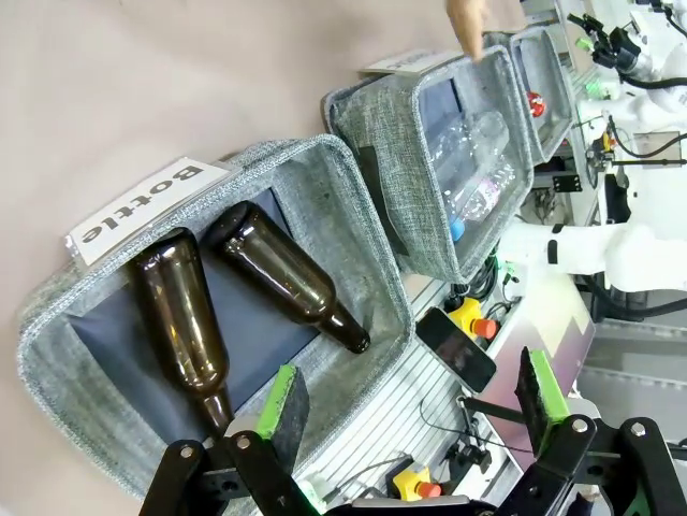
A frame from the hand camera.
Tell me if the brown bottle at pixel (244,237) is wider than 0.09 metres.

no

